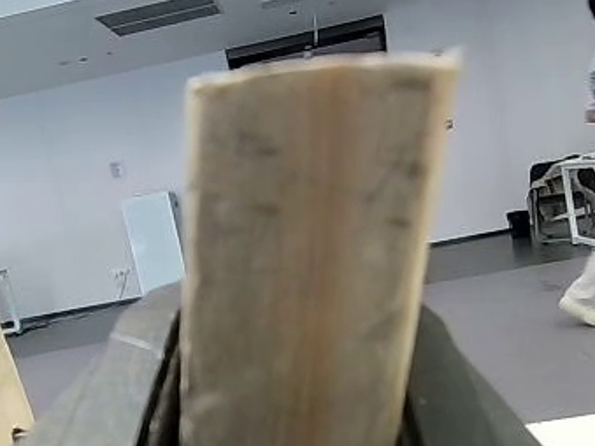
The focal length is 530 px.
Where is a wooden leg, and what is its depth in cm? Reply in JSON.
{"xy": [315, 158], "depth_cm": 5.6}
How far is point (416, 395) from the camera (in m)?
0.062
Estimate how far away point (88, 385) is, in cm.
6.3
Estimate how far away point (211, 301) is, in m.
0.059
